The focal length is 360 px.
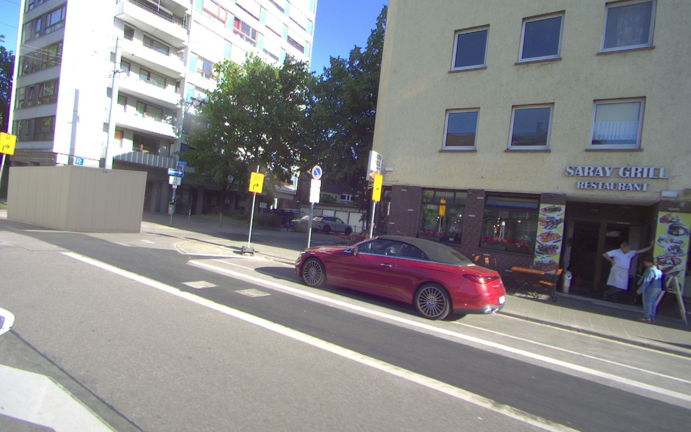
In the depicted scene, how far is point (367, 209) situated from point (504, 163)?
930cm

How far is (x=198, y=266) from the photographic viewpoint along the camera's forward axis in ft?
29.5

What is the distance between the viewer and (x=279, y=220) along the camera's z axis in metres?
27.5

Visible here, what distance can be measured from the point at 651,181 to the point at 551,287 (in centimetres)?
369

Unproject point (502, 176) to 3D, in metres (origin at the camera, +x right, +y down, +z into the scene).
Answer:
(5.01, -1.51, 11.45)

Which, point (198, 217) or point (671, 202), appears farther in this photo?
point (198, 217)

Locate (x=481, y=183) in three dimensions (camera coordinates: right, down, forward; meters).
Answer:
(4.45, -1.36, 11.79)

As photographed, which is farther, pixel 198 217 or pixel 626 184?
pixel 198 217

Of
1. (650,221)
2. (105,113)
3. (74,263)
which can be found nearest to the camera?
(74,263)

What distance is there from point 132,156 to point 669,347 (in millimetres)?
33432

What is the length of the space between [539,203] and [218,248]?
36.6ft

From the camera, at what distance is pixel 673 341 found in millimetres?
7147

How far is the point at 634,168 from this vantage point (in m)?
9.65

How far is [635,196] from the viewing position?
9.64 metres

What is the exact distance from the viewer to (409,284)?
22.6ft

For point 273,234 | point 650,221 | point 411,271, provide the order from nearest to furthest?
point 411,271, point 650,221, point 273,234

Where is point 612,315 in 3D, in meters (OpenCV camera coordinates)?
(6.67, 2.16, 8.91)

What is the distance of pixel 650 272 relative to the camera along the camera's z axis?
27.6 feet

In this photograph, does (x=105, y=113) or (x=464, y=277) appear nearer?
(x=464, y=277)

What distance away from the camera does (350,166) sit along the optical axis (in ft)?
61.5

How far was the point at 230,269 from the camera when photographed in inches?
358

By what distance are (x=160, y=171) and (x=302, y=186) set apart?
3014 centimetres

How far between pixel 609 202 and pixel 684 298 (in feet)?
11.4
